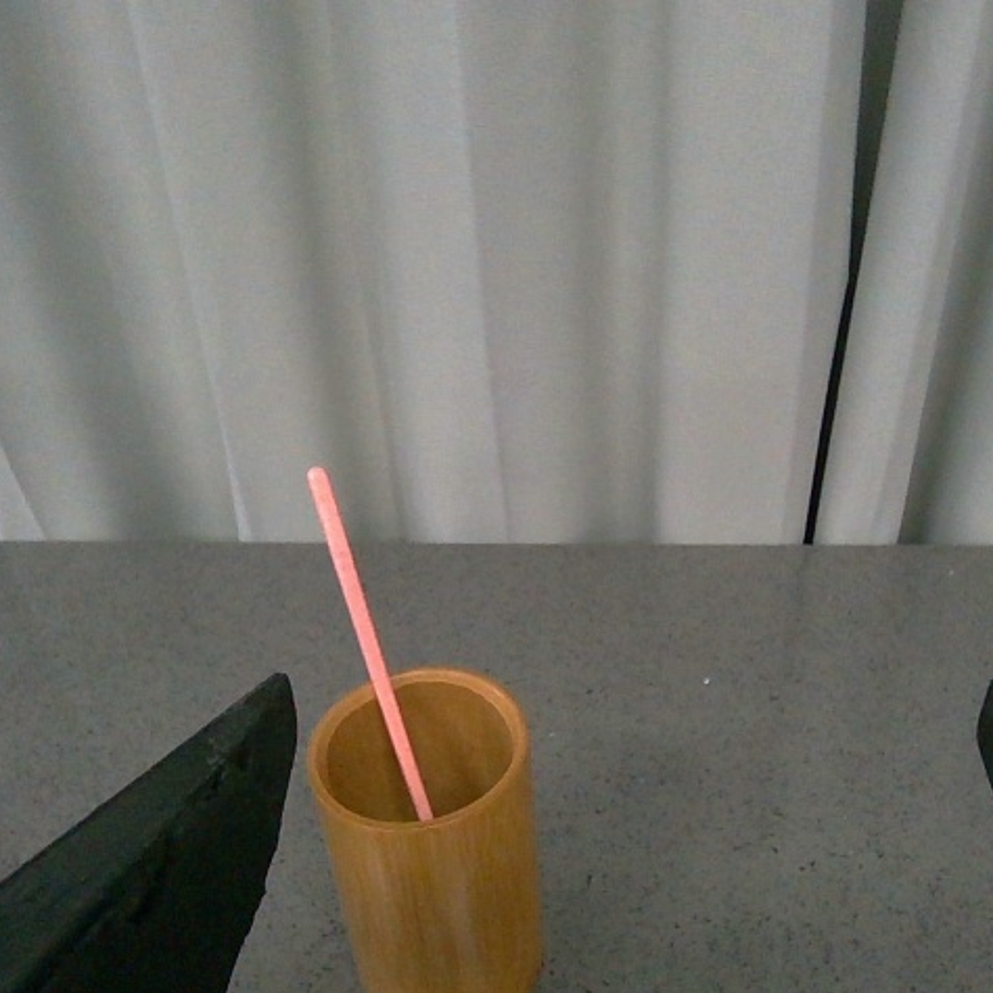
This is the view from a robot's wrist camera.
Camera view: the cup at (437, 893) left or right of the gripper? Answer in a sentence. To line up with the cup at (437, 893), the gripper must shift left.
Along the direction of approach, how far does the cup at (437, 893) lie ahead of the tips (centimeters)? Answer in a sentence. Measured along the approach axis, the fingertips are short of the cup at (437, 893) by 9.5 cm.
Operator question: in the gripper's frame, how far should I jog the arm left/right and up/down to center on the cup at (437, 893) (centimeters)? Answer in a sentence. In gripper coordinates, pointing the fingers straight at the cup at (437, 893) calls for a shift of 4.6 cm to the left and 17.2 cm down.
